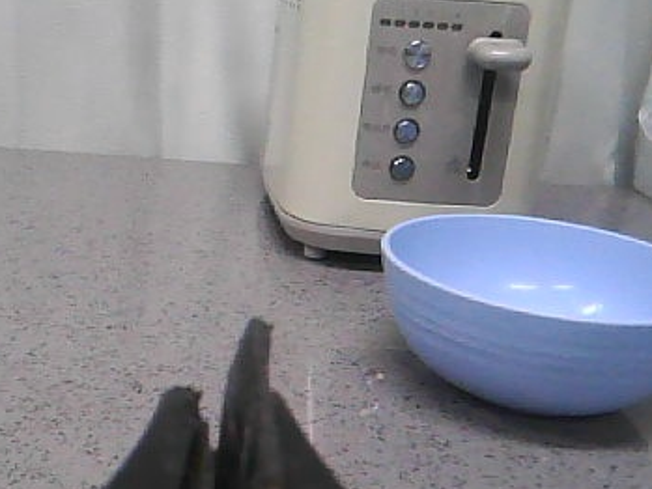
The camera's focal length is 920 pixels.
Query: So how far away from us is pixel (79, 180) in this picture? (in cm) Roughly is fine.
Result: I'd say 67 cm.
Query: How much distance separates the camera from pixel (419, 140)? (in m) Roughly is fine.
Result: 0.50 m, roughly.
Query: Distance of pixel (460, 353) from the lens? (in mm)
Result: I'd estimate 354 mm.
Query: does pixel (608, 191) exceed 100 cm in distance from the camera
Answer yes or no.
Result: No.
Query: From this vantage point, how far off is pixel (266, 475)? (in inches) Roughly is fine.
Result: Roughly 4 in from the viewpoint.
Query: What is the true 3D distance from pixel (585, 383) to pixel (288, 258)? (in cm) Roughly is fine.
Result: About 23 cm.
